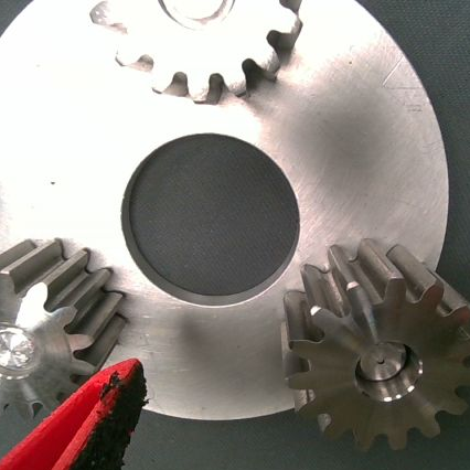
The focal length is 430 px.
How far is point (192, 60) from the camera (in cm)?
9.5
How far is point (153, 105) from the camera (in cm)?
10.9
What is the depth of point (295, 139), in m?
0.11
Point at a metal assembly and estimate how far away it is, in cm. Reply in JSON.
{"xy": [381, 333], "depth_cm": 9.9}
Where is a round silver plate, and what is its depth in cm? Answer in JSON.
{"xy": [64, 121], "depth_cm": 11.0}
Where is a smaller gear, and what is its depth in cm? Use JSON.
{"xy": [201, 41], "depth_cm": 9.4}
